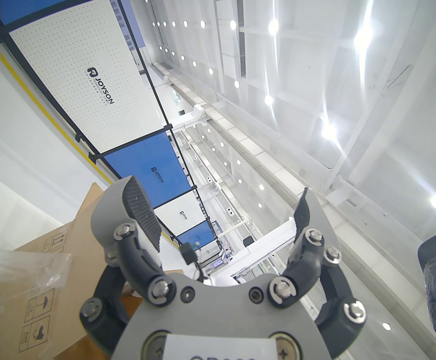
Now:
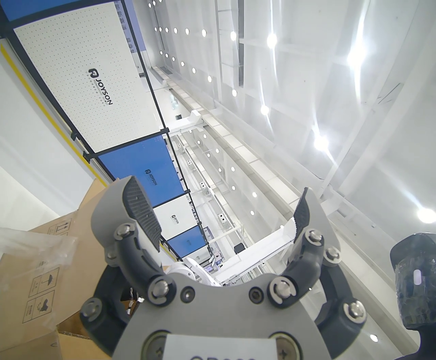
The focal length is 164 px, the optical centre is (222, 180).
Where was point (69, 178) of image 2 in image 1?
[77, 180]
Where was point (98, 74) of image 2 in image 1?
[98, 73]
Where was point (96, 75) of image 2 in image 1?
[96, 74]
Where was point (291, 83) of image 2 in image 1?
[296, 70]
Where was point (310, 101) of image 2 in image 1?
[316, 88]
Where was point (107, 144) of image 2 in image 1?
[111, 143]
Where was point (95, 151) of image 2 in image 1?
[100, 151]
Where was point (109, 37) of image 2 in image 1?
[106, 34]
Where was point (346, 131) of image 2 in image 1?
[355, 117]
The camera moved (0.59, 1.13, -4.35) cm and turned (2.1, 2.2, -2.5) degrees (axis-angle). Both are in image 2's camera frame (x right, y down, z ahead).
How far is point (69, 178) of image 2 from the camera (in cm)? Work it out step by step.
Match in image 1: (77, 180)
Lens distortion: too large to triangulate
Depth by eye ≈ 163.0 cm
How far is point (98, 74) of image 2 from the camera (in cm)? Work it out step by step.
Match in image 1: (98, 73)
Lens distortion: too large to triangulate
Depth by eye ≈ 170.6 cm
